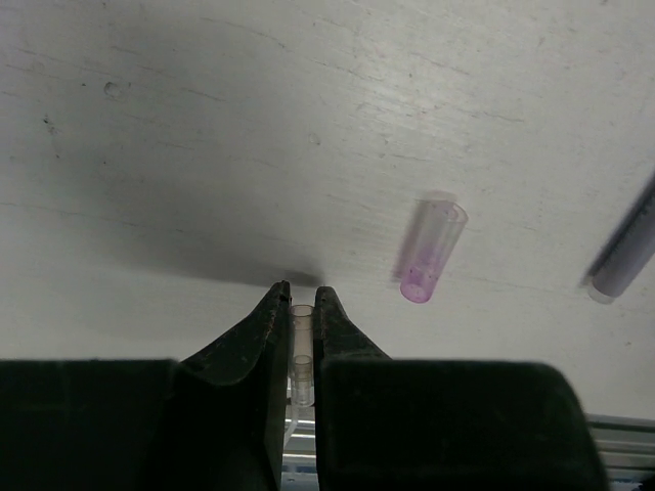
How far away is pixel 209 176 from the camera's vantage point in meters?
0.122

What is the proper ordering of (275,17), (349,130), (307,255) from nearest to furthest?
1. (275,17)
2. (349,130)
3. (307,255)

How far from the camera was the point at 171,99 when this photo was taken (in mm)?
106

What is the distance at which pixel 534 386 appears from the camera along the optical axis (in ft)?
0.108

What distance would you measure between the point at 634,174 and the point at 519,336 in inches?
3.48

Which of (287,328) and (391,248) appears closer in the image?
(287,328)

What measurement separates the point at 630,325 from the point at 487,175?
0.425 ft

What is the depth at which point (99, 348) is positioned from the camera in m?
0.173

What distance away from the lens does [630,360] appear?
0.213m

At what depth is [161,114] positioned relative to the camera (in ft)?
0.355

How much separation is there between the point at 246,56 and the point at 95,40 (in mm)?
36

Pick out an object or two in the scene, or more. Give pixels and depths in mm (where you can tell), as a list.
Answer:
- small clear plastic tube [302,343]
- purple cap [432,251]: 137 mm

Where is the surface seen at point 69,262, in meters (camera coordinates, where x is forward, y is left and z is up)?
(0.140, 0.088, -0.005)

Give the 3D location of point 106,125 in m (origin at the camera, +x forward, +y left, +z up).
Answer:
(0.109, 0.058, 0.034)

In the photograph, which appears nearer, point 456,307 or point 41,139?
point 41,139

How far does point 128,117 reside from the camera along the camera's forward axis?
0.108m

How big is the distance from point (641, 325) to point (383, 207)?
6.10 inches

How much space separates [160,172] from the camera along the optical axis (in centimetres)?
12.0
